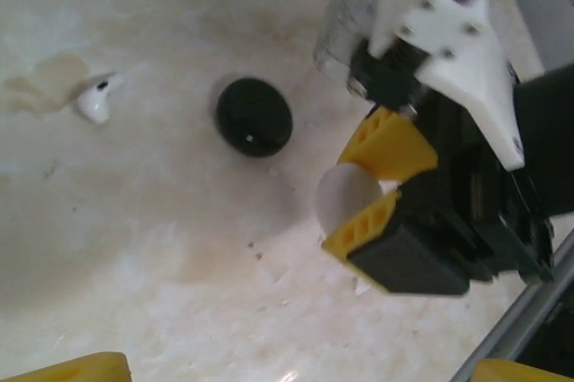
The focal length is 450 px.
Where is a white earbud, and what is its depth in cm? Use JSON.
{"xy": [92, 106], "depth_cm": 22.2}
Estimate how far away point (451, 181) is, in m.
0.164
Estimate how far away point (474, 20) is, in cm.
11.5
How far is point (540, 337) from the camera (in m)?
0.424
